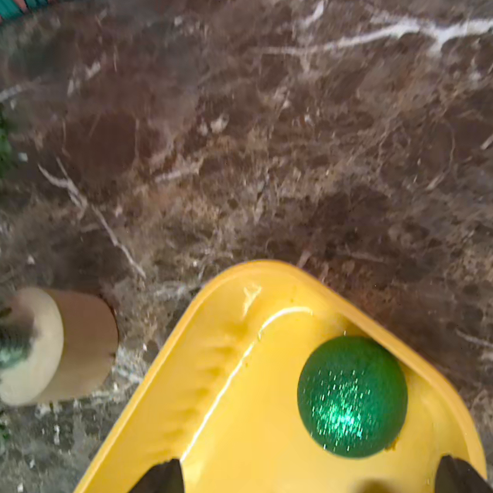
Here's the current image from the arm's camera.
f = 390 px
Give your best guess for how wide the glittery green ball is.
Somewhere near 54 millimeters.
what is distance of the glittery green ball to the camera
Around 186 millimeters.
